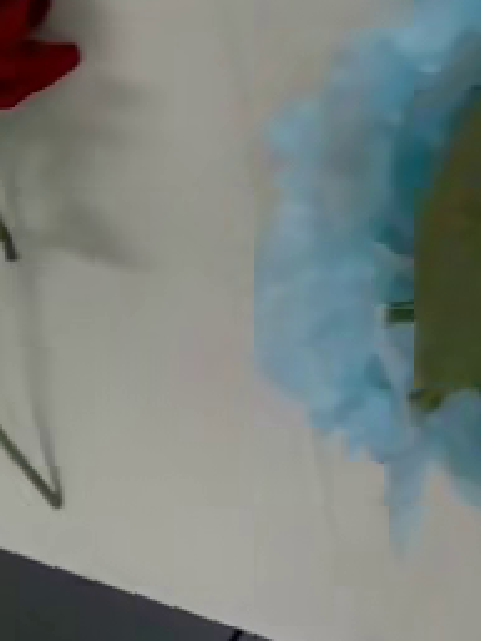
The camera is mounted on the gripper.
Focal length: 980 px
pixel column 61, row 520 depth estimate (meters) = 0.541
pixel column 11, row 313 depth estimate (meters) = 0.477
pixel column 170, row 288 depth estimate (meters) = 0.400
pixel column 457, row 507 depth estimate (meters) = 0.363
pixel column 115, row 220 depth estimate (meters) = 0.401
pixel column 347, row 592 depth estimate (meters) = 0.426
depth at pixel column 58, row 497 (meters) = 0.530
